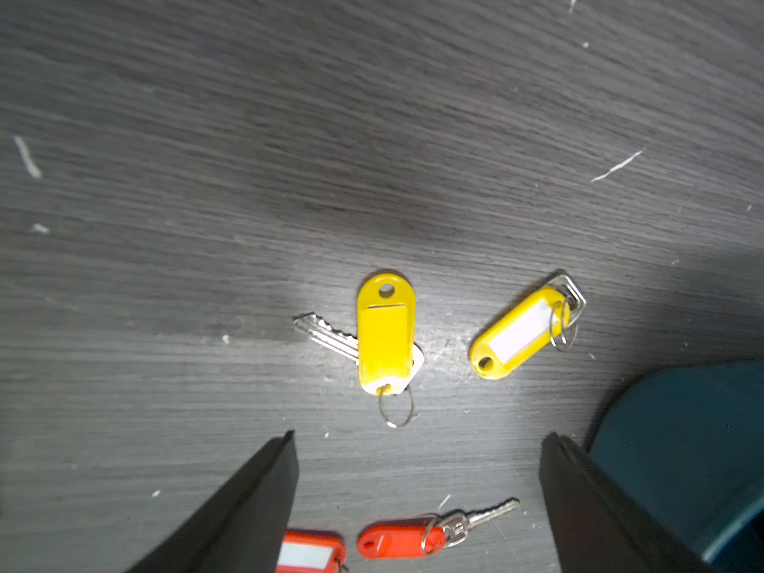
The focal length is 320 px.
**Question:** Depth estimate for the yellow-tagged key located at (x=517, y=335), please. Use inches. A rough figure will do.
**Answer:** 5in

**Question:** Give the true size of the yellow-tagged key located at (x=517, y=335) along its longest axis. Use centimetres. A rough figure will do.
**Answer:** 6cm

